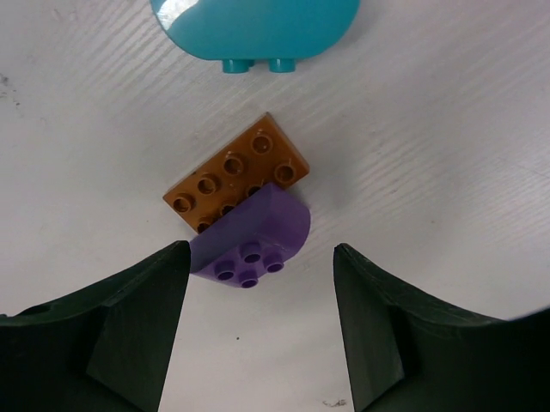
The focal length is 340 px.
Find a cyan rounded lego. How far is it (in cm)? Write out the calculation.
Location: (234, 32)
Edge pixels: (169, 36), (342, 36)
Apparent size = 342 - 169 = 173 px
Actual size ≈ 5.3 cm
Distance from the camera = focal length * actual size / apparent size = 340 * 5.3 / 173 = 10.4 cm
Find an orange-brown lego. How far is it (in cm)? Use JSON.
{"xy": [262, 156], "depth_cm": 14.6}
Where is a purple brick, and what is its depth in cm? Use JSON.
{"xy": [251, 242], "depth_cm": 14.1}
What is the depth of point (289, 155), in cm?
14.5
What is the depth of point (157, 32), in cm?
13.1
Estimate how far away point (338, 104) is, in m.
0.140
